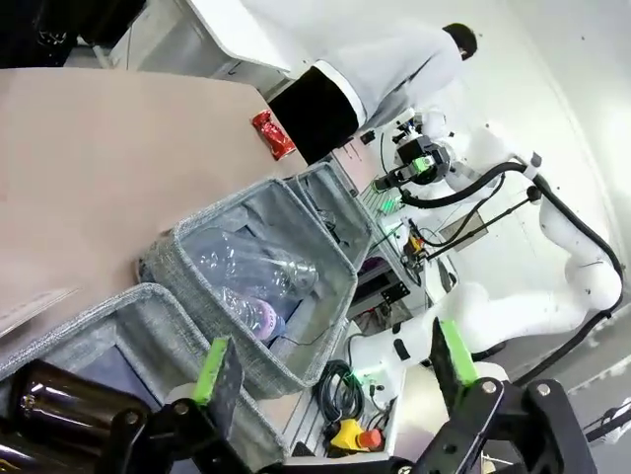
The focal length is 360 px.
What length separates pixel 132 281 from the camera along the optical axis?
0.357 meters

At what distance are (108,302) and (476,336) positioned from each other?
70.0 centimetres

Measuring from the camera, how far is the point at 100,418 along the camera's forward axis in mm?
206

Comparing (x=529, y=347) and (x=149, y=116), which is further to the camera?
(x=529, y=347)

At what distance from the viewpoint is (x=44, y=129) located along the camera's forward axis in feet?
1.071

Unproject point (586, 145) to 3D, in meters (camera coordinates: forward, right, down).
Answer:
(2.448, 2.389, -0.855)

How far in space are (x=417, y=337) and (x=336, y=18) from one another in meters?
2.845

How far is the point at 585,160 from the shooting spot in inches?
100.21

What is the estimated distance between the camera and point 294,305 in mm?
585

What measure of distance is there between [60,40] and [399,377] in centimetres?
141.5

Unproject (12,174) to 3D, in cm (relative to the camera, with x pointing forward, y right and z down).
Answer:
(27.0, -31.6, -7.1)

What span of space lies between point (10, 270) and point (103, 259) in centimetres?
11.1

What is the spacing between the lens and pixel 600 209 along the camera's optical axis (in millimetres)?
2723

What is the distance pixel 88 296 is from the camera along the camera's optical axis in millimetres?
302

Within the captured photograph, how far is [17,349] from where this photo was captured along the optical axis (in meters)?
0.211

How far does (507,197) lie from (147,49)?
2.845 metres

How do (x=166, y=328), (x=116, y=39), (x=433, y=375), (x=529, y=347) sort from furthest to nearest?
(x=529, y=347)
(x=116, y=39)
(x=433, y=375)
(x=166, y=328)

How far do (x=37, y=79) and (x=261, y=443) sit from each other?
523 millimetres

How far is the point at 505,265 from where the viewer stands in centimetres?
308.3

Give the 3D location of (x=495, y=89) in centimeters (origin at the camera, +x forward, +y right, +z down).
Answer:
(258.5, 151.9, -129.6)

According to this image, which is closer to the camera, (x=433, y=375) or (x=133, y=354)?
(x=133, y=354)

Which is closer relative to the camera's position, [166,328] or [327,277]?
[166,328]

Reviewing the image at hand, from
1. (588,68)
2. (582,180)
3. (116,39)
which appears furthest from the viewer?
(582,180)
